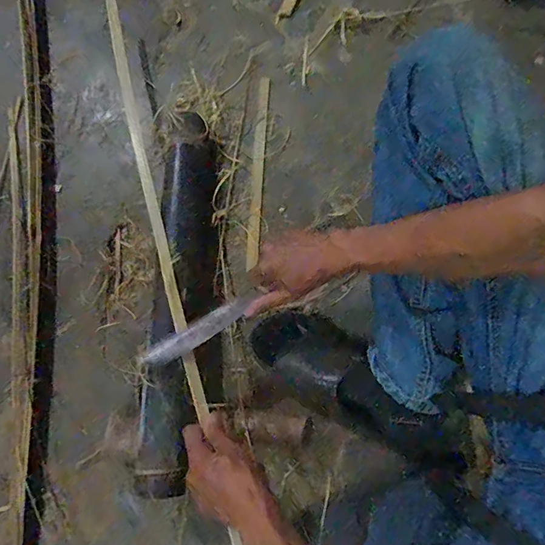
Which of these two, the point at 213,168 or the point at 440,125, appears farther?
the point at 213,168

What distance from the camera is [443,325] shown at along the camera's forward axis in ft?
1.577

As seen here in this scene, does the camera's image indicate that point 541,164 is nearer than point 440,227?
Yes

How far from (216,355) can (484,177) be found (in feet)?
1.442

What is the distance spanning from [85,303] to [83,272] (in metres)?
0.051

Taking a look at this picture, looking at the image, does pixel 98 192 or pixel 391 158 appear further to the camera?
pixel 98 192

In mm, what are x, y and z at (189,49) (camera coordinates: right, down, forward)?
(-151, -408, 778)

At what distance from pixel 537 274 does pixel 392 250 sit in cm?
15.1

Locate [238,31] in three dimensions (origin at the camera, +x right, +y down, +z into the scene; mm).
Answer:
(-63, -442, 780)

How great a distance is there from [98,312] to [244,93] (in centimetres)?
44.7

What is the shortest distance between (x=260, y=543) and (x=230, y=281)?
360 millimetres

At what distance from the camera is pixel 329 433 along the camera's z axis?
577 millimetres

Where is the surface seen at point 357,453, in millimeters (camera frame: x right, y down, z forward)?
(111, 236, 554)

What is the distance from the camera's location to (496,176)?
1.299 ft

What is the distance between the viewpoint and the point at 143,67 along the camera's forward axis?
0.754 meters

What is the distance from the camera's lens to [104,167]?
29.13 inches

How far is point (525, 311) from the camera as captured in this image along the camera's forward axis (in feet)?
1.314

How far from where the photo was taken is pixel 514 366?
0.411 meters

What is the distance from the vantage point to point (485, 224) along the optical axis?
1.305 feet

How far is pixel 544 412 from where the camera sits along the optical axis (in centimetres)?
38.8

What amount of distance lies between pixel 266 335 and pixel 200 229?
19.7cm

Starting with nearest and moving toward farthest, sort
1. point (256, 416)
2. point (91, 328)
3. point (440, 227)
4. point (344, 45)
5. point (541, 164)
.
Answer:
point (541, 164), point (440, 227), point (256, 416), point (91, 328), point (344, 45)

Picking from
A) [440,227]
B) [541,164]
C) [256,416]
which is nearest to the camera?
[541,164]
